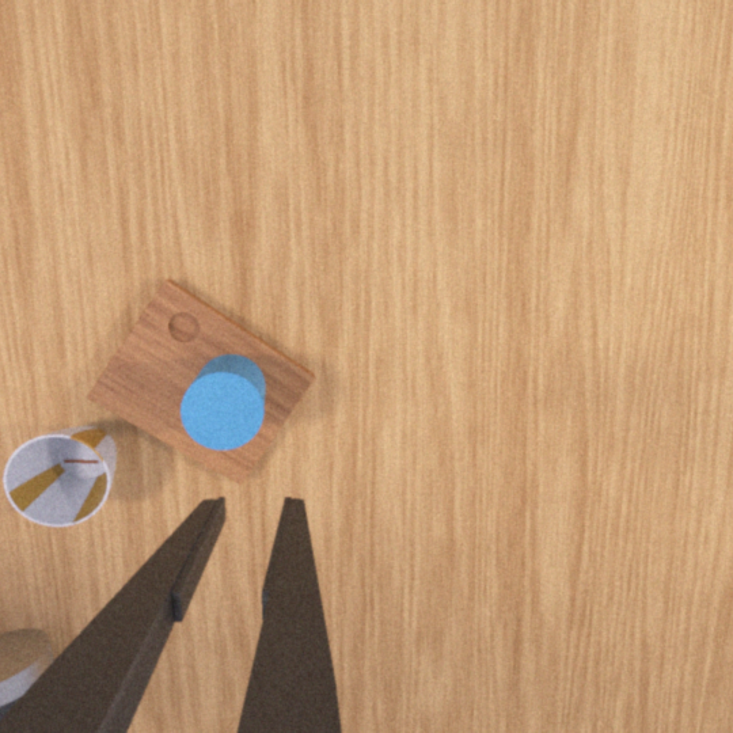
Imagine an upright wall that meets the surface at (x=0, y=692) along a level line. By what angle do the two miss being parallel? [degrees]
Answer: 68
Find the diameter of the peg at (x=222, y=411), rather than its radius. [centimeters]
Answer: 4.3
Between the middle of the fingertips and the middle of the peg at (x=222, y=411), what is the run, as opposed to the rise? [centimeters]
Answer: 3.0
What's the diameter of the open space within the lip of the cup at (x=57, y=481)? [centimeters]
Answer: 5.2
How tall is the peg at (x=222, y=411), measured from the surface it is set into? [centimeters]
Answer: 6.1
